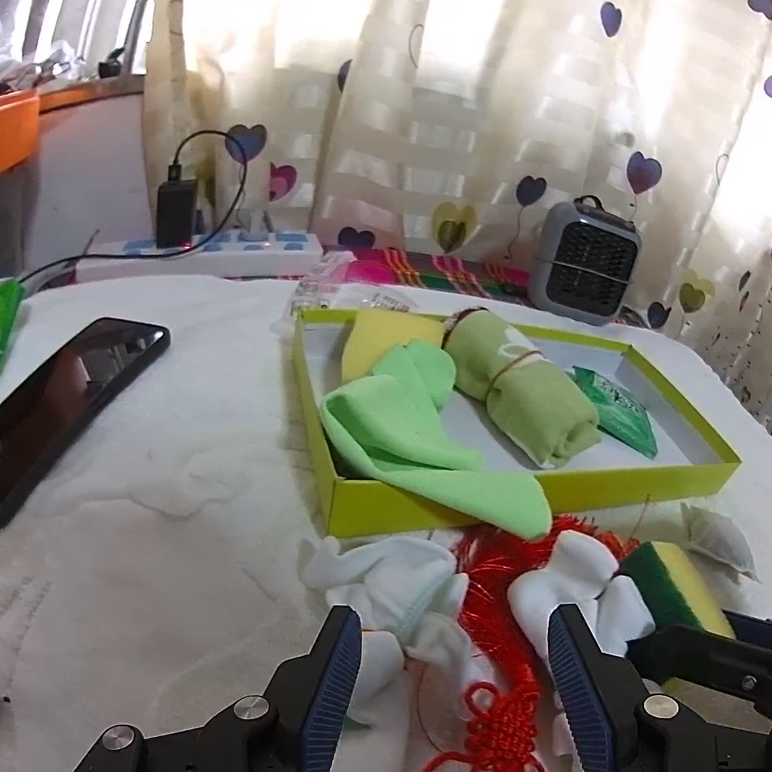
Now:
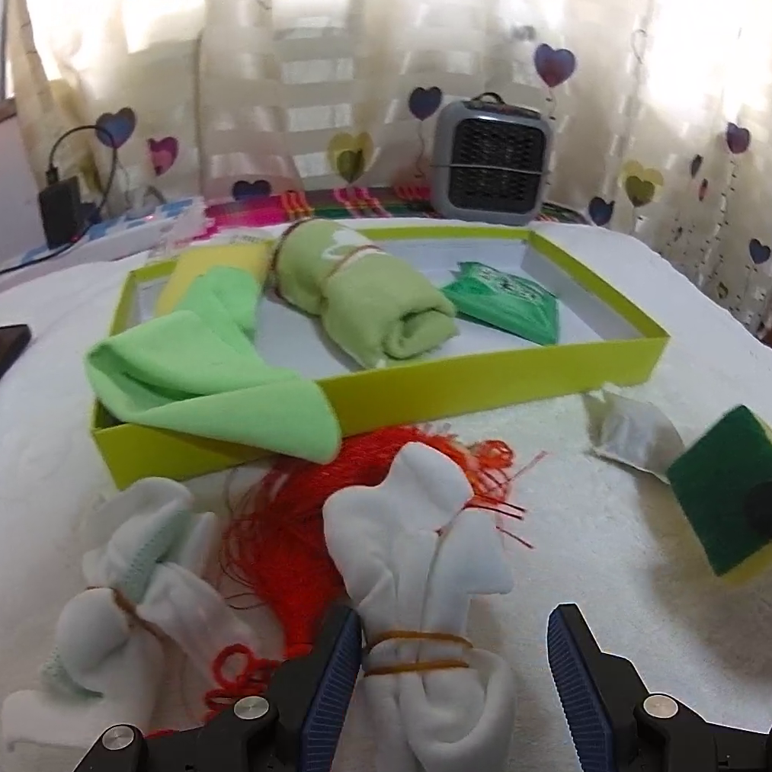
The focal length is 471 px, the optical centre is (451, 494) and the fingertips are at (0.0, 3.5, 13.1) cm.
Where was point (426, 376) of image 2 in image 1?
[588, 479]
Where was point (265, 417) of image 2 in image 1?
[499, 498]
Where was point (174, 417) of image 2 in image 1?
[424, 484]
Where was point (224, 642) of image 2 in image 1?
[470, 681]
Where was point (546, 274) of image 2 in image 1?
[637, 386]
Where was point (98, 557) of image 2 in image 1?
[348, 598]
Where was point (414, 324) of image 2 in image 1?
[576, 431]
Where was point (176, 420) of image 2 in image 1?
[428, 488]
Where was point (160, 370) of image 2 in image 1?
[382, 432]
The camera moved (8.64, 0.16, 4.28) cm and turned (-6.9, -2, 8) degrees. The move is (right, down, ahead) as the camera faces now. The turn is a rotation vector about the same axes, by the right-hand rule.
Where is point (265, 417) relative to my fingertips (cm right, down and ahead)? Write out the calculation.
Match in image 1: (499, 498)
Lens distortion: small
Corrected for the turn = (499, 498) rotated by (6.9, 2, -8) degrees = (512, 433)
Disparity in x = 512 - 265 = 247 px
Pixels from centre = 512 - 451 = 61 px
Depth = (focal length * move right - pixels from centre * move ahead) / disparity = (471 * 8.64 - 61 * 4.28) / 247 = (4069.44 - 261.08) / 247 = 3808.36 / 247 = 15.4 cm
Right of the camera: about -6.5 cm
Down from the camera: about -2.7 cm
From the fingertips = (right, down, depth) - fingertips = (-6.5, -2.7, 15.4) - (0.0, 3.5, 13.1) = (-6.5, -6.2, 2.3) cm
Is that point where the fingertips would close? no
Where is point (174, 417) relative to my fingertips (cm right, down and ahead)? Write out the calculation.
Match in image 1: (424, 484)
Lens distortion: too large to triangulate
Depth by eye: about 13.6 cm
Right of the camera: about -9.2 cm
Down from the camera: about -2.6 cm
From the fingertips = (right, down, depth) - fingertips = (-9.2, -2.6, 13.6) - (0.0, 3.5, 13.1) = (-9.2, -6.1, 0.5) cm
Is that point where the fingertips would close? no
